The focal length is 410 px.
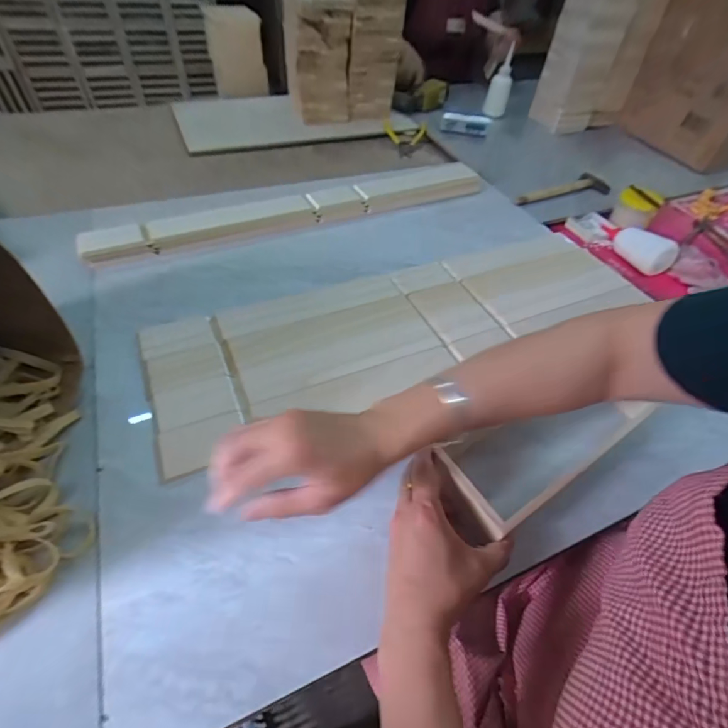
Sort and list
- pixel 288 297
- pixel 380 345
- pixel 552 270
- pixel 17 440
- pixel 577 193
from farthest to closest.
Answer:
1. pixel 577 193
2. pixel 552 270
3. pixel 288 297
4. pixel 380 345
5. pixel 17 440

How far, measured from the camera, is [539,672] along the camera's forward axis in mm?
366

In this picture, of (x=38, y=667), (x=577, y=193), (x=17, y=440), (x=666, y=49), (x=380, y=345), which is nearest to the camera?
(x=38, y=667)

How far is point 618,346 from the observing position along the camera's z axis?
0.313m

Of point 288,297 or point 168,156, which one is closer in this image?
point 288,297

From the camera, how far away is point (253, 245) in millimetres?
691

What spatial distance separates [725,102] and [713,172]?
6.00 inches

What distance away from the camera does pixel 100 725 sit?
297 millimetres

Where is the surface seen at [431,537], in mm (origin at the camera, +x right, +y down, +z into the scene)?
(55, 142, 334)

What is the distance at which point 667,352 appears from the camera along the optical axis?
30.8 centimetres

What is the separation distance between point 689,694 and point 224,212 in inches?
31.72

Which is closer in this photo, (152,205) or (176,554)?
(176,554)

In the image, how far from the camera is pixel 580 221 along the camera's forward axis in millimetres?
849

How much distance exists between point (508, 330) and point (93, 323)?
0.581 meters

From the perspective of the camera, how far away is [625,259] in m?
0.772

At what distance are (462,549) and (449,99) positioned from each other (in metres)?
1.318

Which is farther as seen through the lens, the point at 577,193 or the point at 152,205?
the point at 577,193

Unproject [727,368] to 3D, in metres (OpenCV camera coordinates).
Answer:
(0.268, 0.003, 0.301)

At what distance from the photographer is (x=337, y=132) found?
1059 millimetres

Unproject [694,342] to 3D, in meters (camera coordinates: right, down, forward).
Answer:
(0.245, -0.016, 0.302)

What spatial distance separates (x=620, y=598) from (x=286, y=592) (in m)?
0.258

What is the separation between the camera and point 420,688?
271 millimetres

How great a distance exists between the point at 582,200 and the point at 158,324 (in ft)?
2.854
